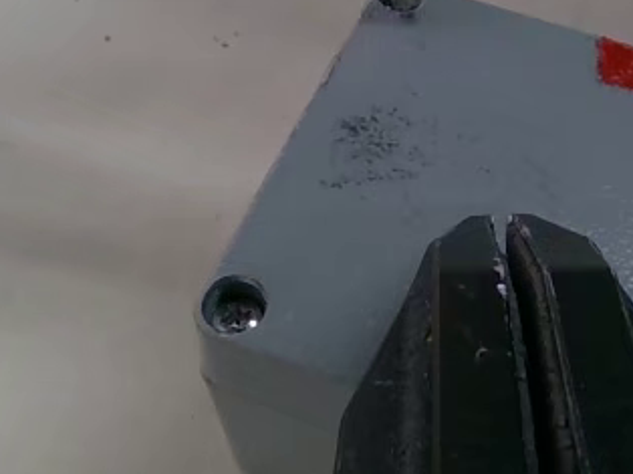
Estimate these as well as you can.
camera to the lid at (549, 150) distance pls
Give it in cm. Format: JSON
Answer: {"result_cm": 11.4}
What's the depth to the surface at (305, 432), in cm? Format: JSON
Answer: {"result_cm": 11.2}
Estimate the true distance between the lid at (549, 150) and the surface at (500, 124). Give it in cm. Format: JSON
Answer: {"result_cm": 0.8}
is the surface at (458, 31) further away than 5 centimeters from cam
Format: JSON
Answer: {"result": true}
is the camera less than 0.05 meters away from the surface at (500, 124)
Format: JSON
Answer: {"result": false}
